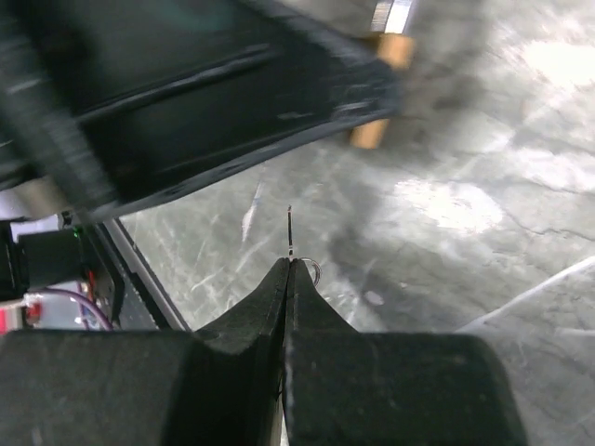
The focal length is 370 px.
> Tell me if the spot at pixel (149,102) is beyond 5.8 centimetres from the camera.
1) Yes
2) No
1)
> Tell me if the spot at pixel (254,150) is beyond 20 centimetres from the camera.
1) No
2) Yes
1)
> Tell me if the spot at pixel (117,42) is beyond 20 centimetres from the camera.
1) Yes
2) No
2)
> Tell me if the spot at pixel (155,297) is beyond 40 centimetres from the camera.
1) Yes
2) No
2)
> Tell me if the spot at pixel (160,227) is beyond 20 centimetres from the camera.
1) Yes
2) No
1)
> Tell me if the spot at pixel (329,87) is beyond 5 centimetres from the camera.
1) No
2) Yes
2)
